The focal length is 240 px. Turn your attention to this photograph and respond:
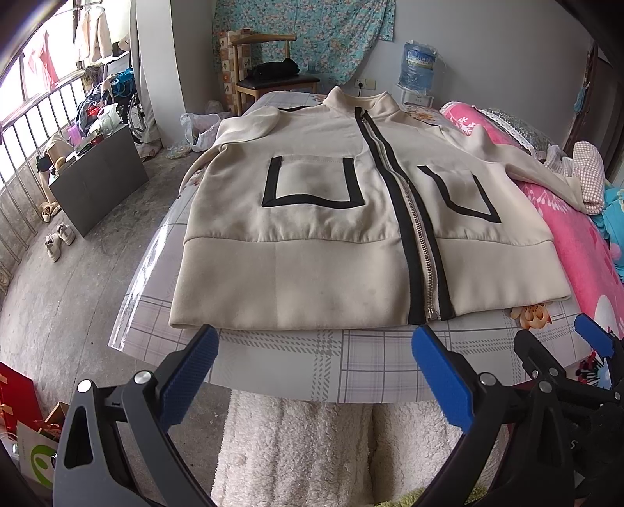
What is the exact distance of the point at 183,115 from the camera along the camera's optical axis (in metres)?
1.128

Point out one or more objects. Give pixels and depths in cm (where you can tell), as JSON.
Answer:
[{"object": "grey cabinet", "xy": [94, 179]}, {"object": "cream zip-up jacket", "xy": [324, 242], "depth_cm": 22.7}, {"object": "white fluffy cloth", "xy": [296, 449], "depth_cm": 14.9}, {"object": "grey checked cover", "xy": [296, 363], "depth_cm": 17.3}, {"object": "wooden chair", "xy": [268, 84], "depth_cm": 96.6}]

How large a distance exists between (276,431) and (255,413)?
25 millimetres

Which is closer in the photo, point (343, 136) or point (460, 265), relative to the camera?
point (460, 265)

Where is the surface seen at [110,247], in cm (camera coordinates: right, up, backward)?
(-96.0, 7.3, -84.2)

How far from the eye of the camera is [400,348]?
18.0 cm

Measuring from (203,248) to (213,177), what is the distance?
135mm

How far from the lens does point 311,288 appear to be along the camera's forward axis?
19.8 centimetres

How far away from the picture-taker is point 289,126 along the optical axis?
0.417 metres

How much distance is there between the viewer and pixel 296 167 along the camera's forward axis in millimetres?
307

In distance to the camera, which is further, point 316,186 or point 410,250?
point 316,186

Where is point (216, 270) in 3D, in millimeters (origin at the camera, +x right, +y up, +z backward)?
(-84, -7, -199)

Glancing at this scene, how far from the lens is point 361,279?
20.5cm

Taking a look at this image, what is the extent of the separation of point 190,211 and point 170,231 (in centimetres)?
3.5

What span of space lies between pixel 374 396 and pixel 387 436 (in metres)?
0.085

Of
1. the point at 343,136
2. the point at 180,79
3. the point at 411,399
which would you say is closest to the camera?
the point at 411,399

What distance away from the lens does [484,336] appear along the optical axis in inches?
7.14

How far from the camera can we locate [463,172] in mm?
339
